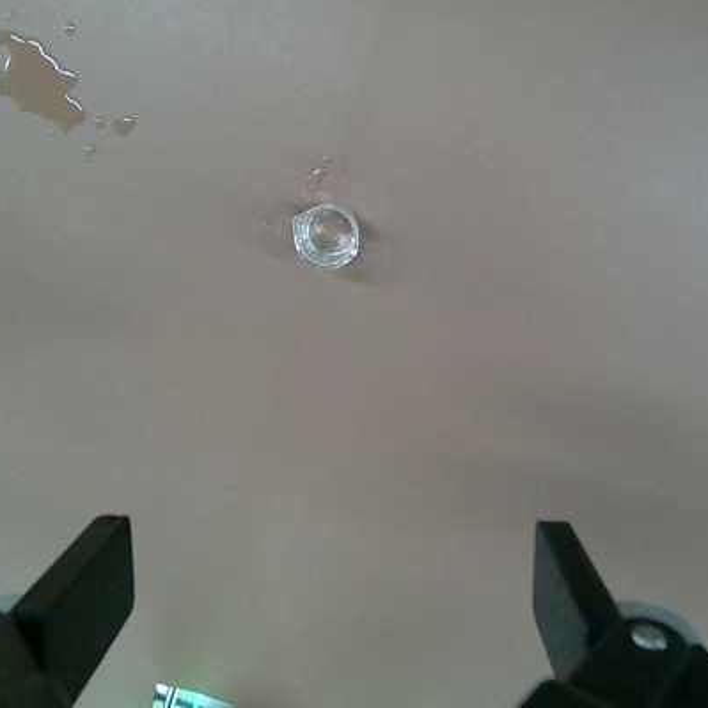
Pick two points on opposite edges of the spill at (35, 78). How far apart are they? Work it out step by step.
True size ≈ 4.9 cm
Edge pixels: (18, 103), (52, 55)
Apparent size = √((52 - 18)² + (103 - 55)²) = 59 px
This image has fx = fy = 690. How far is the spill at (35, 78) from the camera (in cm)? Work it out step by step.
Distance from the camera = focal length · true size / apparent size = 690 · 4.9 / 59 = 57.3 cm
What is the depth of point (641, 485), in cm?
59.6
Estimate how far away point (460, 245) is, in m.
0.567
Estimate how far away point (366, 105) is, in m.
0.550
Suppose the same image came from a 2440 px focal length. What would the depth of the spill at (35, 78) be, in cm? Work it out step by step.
Distance from the camera = focal length · true size / apparent size = 2440 · 4.9 / 59 = 202.6 cm
